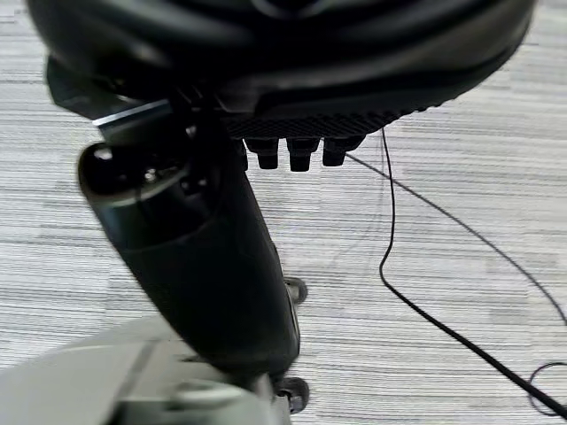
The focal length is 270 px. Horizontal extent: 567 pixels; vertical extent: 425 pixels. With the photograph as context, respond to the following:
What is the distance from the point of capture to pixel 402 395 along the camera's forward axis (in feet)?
1.98

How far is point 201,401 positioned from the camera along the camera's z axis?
10.4 cm

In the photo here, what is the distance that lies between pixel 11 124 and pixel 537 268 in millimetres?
1400

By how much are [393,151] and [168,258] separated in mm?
749

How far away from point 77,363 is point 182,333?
3.90 inches

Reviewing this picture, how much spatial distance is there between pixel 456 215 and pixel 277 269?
0.75 m

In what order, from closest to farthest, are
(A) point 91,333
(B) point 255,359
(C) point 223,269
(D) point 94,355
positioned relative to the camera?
(C) point 223,269
(B) point 255,359
(D) point 94,355
(A) point 91,333

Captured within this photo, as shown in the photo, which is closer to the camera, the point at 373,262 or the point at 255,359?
the point at 255,359

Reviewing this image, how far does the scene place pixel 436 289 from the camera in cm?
64.8

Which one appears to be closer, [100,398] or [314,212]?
[100,398]

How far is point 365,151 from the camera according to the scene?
0.70 m

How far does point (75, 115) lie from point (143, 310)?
0.54 metres

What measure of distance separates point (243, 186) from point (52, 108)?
3.025 feet

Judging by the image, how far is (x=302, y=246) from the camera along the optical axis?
65.4 cm

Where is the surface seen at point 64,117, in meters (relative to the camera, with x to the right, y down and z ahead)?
(-0.573, -0.274, 0.699)

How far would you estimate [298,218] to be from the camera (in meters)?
0.67

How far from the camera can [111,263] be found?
64.1 cm

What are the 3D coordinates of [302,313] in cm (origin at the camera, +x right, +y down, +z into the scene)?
(4.6, 21.7, 62.9)

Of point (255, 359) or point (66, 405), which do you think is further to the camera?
point (66, 405)

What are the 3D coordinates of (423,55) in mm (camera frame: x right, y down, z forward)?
(24, -29, 46)

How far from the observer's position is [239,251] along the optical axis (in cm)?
6.1

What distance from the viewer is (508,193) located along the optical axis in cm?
69.9

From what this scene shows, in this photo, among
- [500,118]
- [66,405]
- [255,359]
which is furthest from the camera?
[500,118]
